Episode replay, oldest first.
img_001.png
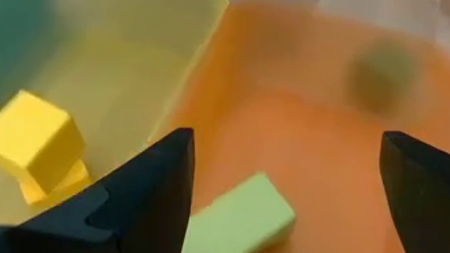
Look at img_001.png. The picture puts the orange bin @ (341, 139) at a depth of 10.5 in.
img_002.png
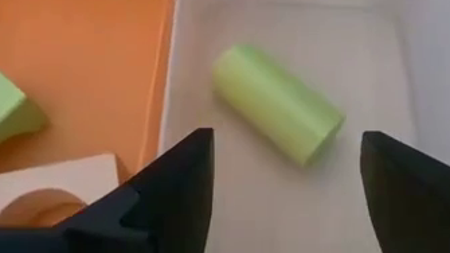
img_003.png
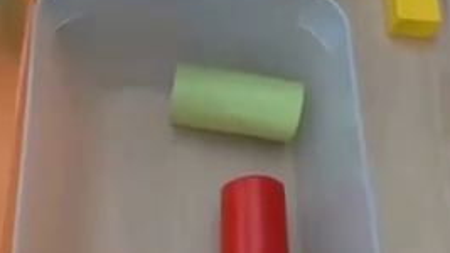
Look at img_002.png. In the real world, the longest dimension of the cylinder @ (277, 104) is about 2.5 in.
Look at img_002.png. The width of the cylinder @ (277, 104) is 1.2 in.
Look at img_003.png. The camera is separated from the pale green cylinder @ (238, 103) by 9.8 in.
